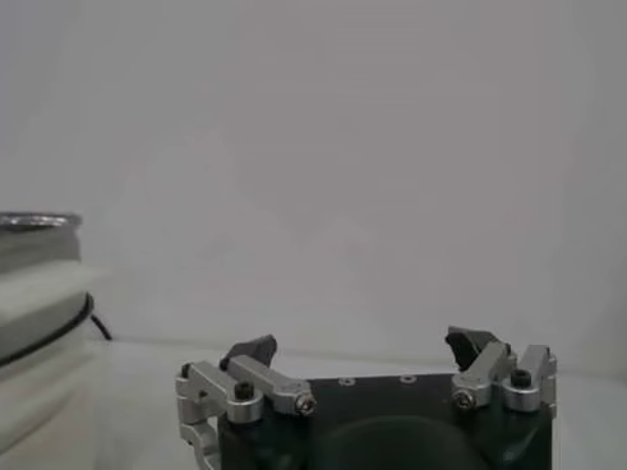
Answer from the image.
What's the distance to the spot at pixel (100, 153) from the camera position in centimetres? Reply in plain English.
Maybe 61.8 centimetres.
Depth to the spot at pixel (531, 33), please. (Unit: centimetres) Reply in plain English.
46.1 centimetres or so.
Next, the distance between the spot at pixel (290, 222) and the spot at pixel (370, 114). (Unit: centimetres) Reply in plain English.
Around 17.6 centimetres, point to point.
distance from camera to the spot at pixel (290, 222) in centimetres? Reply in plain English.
About 57.3 centimetres from the camera.
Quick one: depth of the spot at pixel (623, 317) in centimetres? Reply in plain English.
Roughly 49.7 centimetres from the viewpoint.
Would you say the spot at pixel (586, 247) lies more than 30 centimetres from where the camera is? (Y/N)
Y
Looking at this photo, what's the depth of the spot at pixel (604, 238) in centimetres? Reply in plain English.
Looks like 48.6 centimetres.
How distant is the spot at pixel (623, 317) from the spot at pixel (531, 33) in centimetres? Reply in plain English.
I'd say 36.1 centimetres.
